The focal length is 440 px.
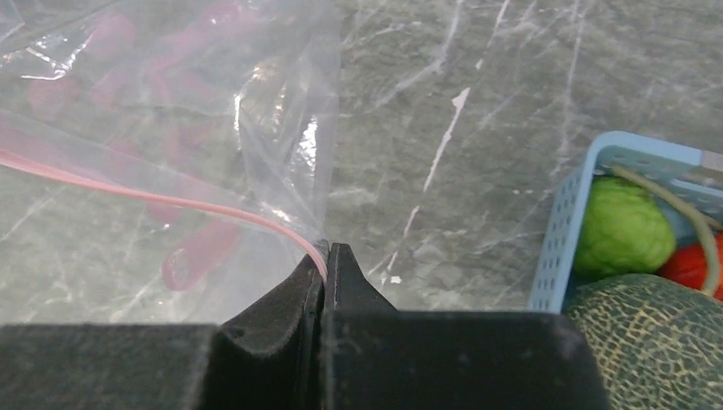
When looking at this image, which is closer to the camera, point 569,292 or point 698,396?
point 698,396

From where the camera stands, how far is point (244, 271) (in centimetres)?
36.8

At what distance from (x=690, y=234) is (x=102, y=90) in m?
0.523

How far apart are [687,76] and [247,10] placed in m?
0.391

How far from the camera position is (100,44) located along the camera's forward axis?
0.409 meters

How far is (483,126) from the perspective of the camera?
0.374 meters

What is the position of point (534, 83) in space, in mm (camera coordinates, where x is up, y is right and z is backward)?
(105, 149, -377)

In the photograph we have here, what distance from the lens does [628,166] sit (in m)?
0.298

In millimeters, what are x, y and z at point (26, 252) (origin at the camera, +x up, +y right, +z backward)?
(-43, -306, -386)

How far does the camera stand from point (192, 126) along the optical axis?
1.300ft

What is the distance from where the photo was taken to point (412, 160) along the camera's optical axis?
37.3cm

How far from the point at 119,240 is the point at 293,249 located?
159 millimetres

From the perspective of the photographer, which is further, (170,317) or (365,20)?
(365,20)

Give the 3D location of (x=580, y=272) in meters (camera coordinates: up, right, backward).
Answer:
(-0.047, 0.154, -0.310)

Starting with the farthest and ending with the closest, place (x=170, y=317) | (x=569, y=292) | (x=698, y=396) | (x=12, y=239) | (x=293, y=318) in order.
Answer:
(x=12, y=239), (x=170, y=317), (x=569, y=292), (x=698, y=396), (x=293, y=318)

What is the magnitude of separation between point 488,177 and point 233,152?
22.3 cm

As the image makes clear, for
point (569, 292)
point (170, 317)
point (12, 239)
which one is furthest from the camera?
point (12, 239)

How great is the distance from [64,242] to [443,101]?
0.362 meters

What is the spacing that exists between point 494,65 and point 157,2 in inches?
12.86

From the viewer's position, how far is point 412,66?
1.275ft

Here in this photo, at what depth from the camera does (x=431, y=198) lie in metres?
0.366

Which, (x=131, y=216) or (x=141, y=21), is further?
(x=141, y=21)

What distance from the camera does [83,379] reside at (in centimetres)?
3.0
